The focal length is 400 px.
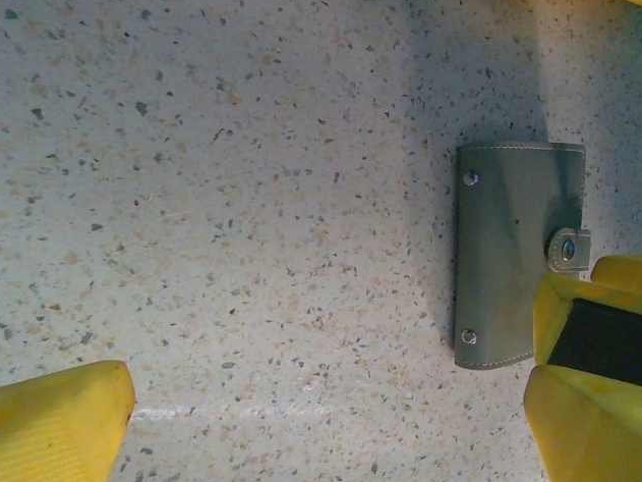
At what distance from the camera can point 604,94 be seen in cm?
23.0

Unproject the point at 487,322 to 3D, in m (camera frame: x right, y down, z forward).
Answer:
(0.078, 0.038, 0.185)

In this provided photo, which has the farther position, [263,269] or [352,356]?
[352,356]

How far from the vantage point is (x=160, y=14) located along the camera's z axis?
12.5 cm

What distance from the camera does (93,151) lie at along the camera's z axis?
12.0cm

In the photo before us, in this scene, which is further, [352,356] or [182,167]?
[352,356]

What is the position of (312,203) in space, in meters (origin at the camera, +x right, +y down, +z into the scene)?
(-0.003, -0.015, 0.154)

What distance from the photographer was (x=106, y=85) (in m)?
0.12

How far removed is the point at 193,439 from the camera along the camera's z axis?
0.14 metres

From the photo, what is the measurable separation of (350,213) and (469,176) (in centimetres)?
5.8

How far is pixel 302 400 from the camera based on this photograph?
160 millimetres

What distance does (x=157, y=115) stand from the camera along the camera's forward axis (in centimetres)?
12.7

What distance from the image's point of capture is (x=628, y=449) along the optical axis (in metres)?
0.06

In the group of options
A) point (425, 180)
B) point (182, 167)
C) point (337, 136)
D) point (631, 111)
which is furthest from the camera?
point (631, 111)

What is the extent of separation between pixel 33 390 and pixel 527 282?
0.19 meters

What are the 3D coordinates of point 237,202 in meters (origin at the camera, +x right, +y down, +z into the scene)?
(-0.030, -0.014, 0.141)

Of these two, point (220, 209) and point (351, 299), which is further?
point (351, 299)

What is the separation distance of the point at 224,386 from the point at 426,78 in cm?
15.2

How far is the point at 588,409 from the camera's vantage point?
73mm

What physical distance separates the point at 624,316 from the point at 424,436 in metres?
0.11

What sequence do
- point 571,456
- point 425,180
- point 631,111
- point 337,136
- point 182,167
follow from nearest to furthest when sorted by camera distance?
1. point 571,456
2. point 182,167
3. point 337,136
4. point 425,180
5. point 631,111

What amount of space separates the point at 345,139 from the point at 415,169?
3.7cm

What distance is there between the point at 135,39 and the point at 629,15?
0.27m
